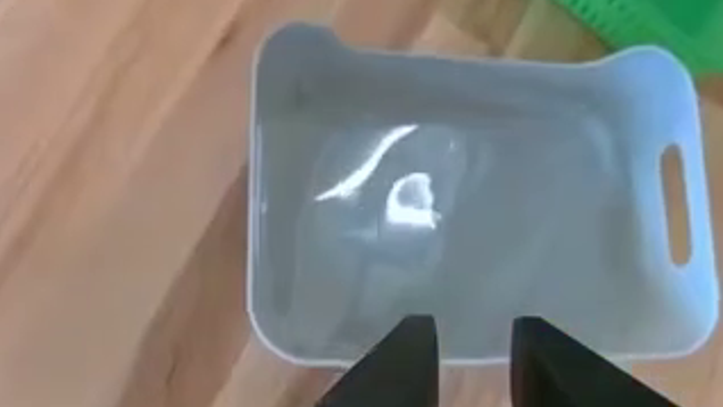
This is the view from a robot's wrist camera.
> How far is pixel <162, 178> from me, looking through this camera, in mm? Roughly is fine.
I'd say 366 mm.
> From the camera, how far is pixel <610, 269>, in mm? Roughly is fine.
I'd estimate 388 mm.
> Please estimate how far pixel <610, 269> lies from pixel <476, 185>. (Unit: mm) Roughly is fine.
Best guess: 86 mm.
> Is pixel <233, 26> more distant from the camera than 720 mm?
No
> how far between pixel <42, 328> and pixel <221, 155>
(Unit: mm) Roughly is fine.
114 mm or so.
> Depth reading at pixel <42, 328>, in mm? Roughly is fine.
About 342 mm.
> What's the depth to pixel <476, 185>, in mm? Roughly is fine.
387 mm or so.
